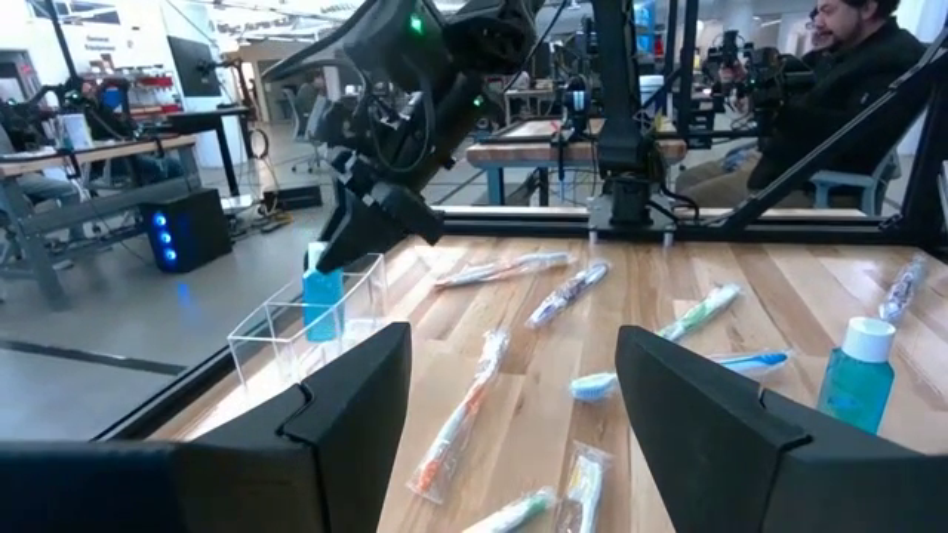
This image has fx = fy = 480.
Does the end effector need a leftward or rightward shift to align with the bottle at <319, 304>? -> left
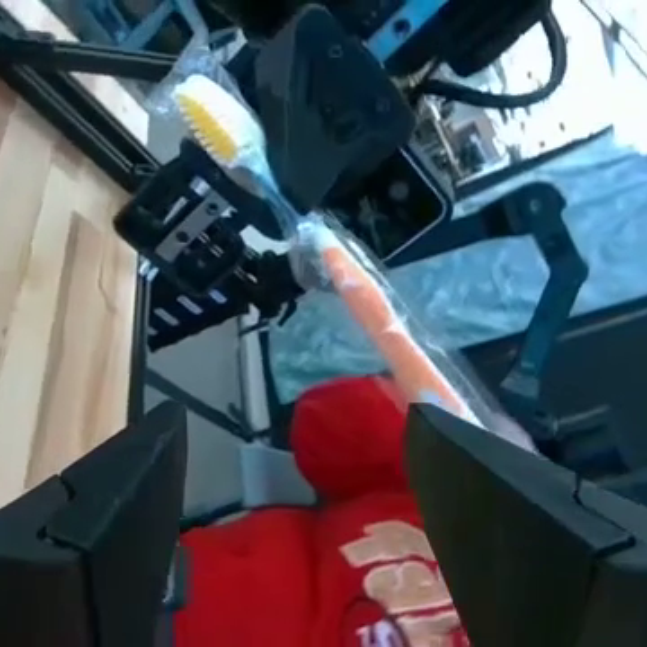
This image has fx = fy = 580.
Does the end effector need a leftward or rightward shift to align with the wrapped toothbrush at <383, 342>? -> right
